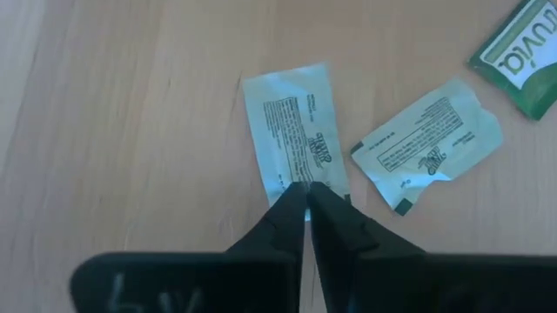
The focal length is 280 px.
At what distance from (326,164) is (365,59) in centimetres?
5.0

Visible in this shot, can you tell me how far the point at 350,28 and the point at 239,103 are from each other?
0.194 feet

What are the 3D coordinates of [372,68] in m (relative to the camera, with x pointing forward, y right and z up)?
(0.121, 0.041, 0.038)

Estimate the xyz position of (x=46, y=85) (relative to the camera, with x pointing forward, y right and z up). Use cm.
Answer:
(11.1, -9.2, 2.8)

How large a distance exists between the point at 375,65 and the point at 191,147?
8.5cm

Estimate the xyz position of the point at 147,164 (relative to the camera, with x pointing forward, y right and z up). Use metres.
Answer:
(0.110, -0.051, -0.003)

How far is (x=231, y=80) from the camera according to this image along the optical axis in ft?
0.38

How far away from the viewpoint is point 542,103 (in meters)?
0.12

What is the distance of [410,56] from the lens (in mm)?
123

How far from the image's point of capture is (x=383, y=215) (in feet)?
0.37

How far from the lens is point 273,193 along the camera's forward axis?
0.11 m

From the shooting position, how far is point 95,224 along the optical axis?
0.346 ft

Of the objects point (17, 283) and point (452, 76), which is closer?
point (17, 283)

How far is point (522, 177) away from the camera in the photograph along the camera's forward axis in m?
0.12

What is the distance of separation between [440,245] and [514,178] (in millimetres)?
45

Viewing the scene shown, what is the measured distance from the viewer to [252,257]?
0.03 meters

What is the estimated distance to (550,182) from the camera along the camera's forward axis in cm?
12.0

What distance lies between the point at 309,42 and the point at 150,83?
6.8cm

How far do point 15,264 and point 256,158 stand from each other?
0.315 ft
